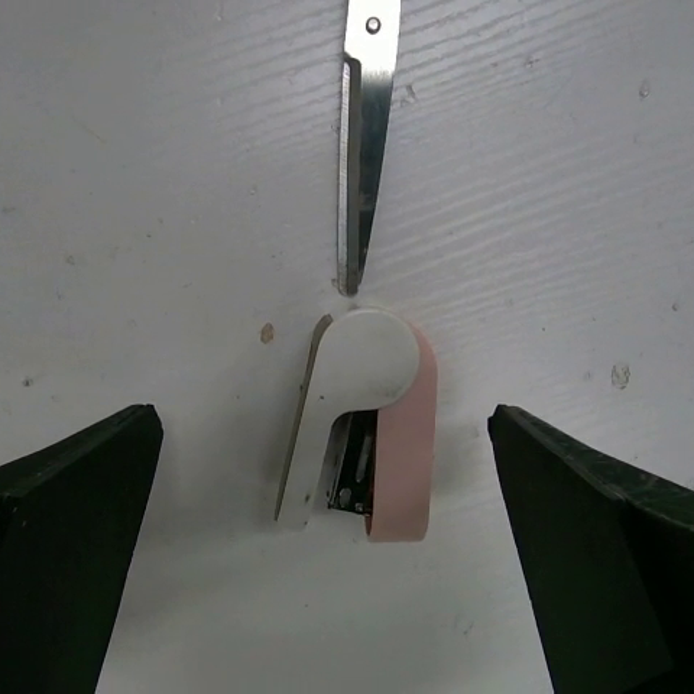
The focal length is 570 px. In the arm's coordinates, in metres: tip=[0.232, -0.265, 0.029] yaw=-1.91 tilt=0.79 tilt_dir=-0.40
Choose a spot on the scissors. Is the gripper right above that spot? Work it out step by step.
Scissors: at (373, 25)
Spot straight below the gripper: (324, 416)
Gap right in the image ≈ 0.014 m
Gap up in the image ≈ 0.105 m
Image right, in the arm's axes = (cos(yaw), sin(yaw)) = (cos(-1.91), sin(-1.91)) = (-0.333, -0.943)
Image up, in the arm's axes = (-sin(yaw), cos(yaw)) = (0.943, -0.333)
Move = gap right · image right + gap up · image up = 0.014 · (-0.333, -0.943) + 0.105 · (0.943, -0.333) = (0.094, -0.048) m
Goal = tip + move = (0.232, -0.265) + (0.094, -0.048) = (0.326, -0.313) m
Distance to move = √(0.094² + (-0.048)²) = 0.106 m
Lined up (within 0.02 m)? 0.106 ≥ 0.02, so no
